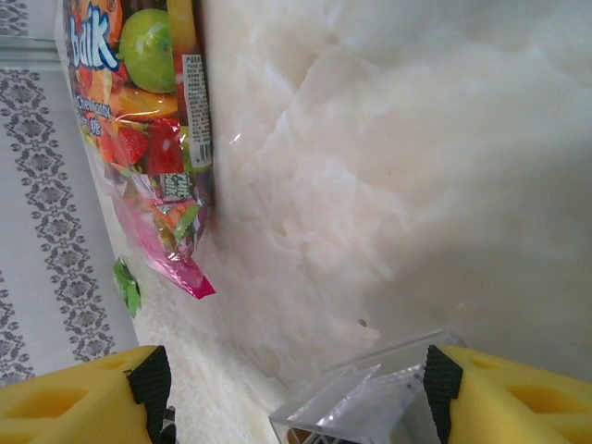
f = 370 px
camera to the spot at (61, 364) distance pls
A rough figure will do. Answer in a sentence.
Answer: The spot at (61, 364) sits 657 mm from the camera.
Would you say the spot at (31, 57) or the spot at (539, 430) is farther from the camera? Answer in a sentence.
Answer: In this photo, of the spot at (31, 57) and the spot at (539, 430), the more distant one is the spot at (31, 57).
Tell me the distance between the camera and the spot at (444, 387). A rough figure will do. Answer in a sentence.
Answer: The distance between the lens and the spot at (444, 387) is 83 mm.
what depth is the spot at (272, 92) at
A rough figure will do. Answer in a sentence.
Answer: The spot at (272, 92) appears at a camera distance of 175 mm.
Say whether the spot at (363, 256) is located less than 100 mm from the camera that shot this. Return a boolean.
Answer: False
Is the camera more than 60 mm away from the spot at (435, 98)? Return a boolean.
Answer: True
